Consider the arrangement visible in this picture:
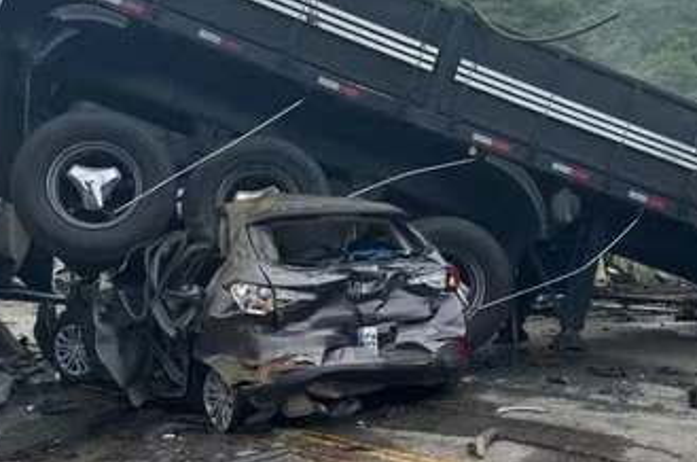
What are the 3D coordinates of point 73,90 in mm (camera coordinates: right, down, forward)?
(-2077, -1074, 8490)

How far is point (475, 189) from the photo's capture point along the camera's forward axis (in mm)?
8783

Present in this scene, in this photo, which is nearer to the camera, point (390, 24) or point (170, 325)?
point (170, 325)

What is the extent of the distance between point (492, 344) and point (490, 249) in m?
1.35

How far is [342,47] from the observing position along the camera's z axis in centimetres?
795

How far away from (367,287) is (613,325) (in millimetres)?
5506

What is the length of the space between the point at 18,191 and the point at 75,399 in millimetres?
1496

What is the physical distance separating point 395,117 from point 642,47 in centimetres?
2150

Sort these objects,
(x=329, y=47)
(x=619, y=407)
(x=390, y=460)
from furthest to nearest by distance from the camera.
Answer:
(x=329, y=47) > (x=619, y=407) > (x=390, y=460)

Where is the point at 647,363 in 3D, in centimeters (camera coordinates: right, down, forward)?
(236, 105, 857)

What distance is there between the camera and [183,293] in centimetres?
680

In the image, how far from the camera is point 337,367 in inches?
240

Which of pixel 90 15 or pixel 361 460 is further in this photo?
pixel 90 15

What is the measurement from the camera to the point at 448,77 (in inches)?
318

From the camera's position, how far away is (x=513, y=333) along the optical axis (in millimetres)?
8902

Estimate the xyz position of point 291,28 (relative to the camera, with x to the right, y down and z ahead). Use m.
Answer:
(-0.41, -1.45, 7.88)

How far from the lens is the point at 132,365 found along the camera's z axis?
23.6 feet

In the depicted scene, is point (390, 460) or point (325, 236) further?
point (325, 236)

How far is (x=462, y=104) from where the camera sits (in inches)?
320

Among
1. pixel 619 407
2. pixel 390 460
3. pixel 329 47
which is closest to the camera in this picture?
pixel 390 460

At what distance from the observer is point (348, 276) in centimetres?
631

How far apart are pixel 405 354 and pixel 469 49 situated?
274 cm

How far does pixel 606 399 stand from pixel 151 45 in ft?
13.7
